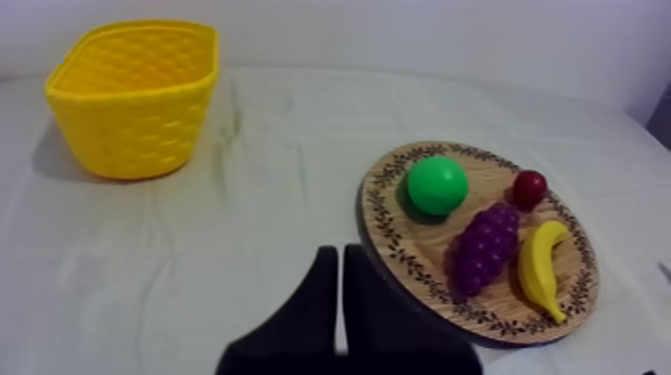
Does the green pear have a width above 0.05 meters? Format: JSON
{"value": true}
Going from the small red fruit located at column 529, row 187 to the green pear located at column 438, row 185, what are the camera-frame left/right, up/down and forward/back distances? Report lengths in metres. Count right and down and forward as positive. Format: JSON
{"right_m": -0.146, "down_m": -0.003, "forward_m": -0.058}
To put the small red fruit located at column 529, row 187 at the banana, which way in the frame must it move? Answer with up or down. Format: JSON
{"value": "down"}
When the round wooden board located at column 399, row 244 is moved to the banana, does it go right or left in the photo? Format: JSON
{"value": "right"}
